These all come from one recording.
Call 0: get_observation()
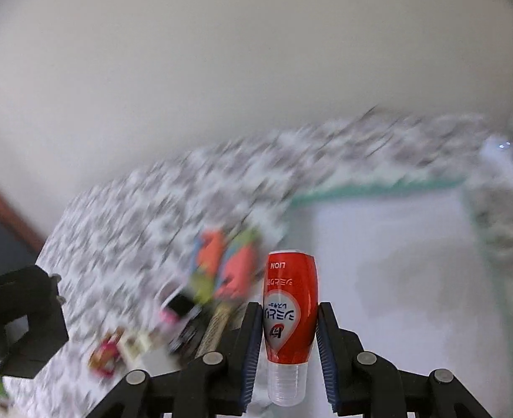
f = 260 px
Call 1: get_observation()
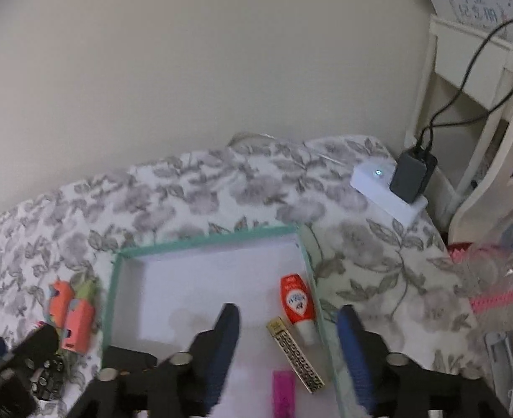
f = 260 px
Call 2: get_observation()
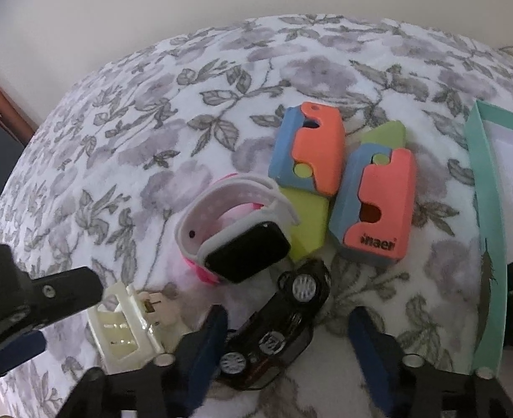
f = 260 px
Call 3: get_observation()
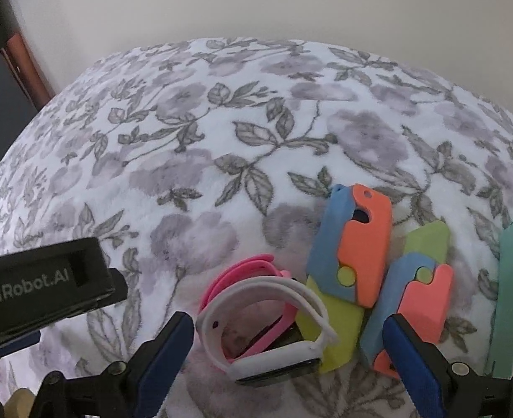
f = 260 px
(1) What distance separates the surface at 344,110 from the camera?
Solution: 8.5 in
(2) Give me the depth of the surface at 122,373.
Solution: 2.5 in
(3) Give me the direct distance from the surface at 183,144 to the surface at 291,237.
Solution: 5.3 in
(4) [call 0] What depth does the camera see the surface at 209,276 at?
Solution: 12.2 in
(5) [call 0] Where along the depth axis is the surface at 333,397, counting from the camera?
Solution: 2.3 in
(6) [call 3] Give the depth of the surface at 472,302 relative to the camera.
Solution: 4.4 in
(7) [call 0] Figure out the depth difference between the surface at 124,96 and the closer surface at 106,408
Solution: 19.3 in
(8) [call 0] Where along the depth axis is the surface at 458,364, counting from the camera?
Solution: 6.0 in
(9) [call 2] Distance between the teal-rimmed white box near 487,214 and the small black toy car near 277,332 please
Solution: 5.1 in
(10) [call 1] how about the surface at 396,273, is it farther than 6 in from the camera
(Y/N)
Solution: Y
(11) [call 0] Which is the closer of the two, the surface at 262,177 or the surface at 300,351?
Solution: the surface at 300,351
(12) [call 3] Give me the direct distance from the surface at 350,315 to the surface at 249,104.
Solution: 8.2 in
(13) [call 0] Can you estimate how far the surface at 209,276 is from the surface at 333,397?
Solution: 10.5 in
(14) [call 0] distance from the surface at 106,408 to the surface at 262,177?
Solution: 15.6 in
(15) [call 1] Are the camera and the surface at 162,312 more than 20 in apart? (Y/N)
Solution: N
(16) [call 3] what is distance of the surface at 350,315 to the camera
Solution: 4.4 in
